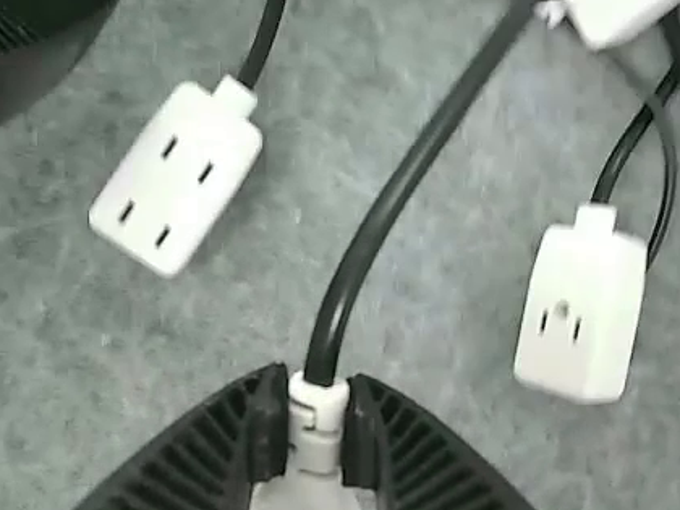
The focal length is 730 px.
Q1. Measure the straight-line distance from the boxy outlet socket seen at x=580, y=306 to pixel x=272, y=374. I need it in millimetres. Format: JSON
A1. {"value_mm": 127}

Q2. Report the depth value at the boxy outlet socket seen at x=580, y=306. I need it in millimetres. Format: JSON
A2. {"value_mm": 221}

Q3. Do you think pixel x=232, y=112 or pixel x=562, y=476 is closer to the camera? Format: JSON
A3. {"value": "pixel x=232, y=112"}

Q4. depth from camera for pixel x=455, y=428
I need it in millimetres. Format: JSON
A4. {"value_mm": 245}

